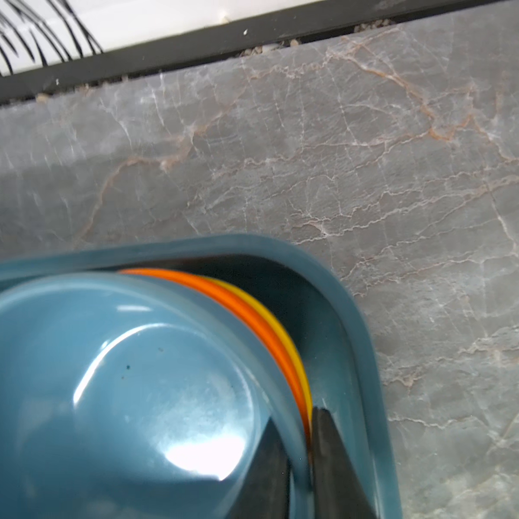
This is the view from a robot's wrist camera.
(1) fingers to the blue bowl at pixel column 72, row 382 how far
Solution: 83 mm
